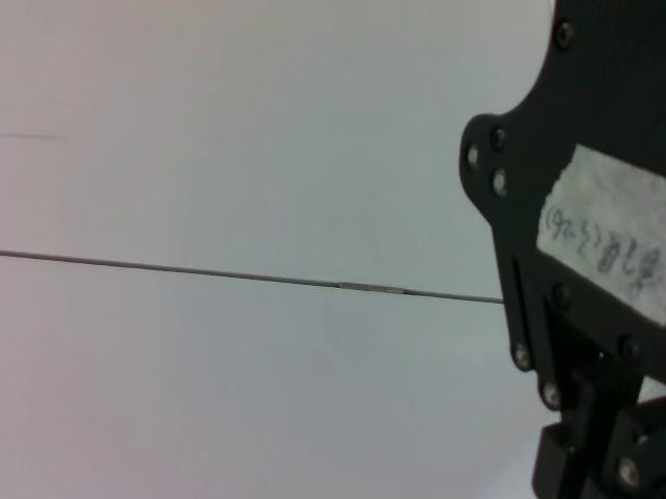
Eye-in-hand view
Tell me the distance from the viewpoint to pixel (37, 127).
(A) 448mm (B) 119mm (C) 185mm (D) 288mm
A
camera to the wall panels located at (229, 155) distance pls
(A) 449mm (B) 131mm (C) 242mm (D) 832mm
A
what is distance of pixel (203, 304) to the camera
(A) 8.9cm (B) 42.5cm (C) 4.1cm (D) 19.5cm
B
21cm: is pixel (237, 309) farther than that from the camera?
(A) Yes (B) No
A
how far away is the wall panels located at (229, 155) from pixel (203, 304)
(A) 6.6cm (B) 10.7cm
B
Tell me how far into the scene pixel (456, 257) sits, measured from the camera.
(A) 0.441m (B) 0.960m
A
